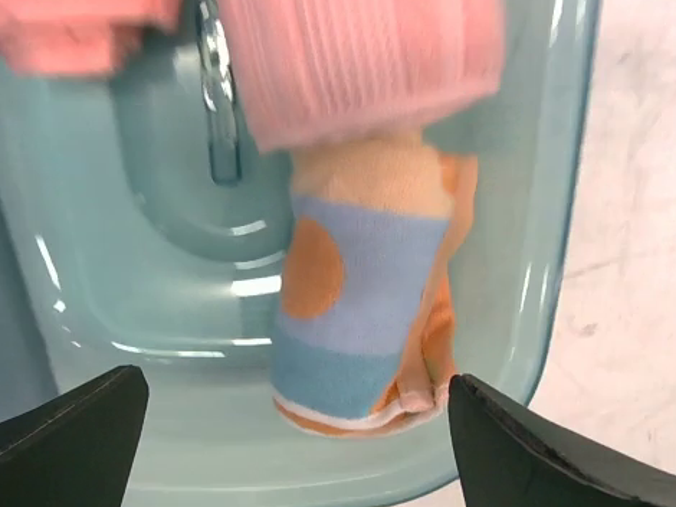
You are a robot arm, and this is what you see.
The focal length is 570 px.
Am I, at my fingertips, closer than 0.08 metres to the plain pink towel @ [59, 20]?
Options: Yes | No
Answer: No
